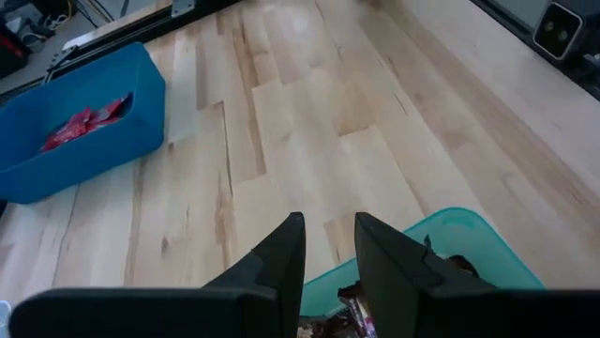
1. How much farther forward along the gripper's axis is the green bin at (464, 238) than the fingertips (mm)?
76
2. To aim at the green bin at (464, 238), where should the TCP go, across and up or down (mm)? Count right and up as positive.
+96, -54
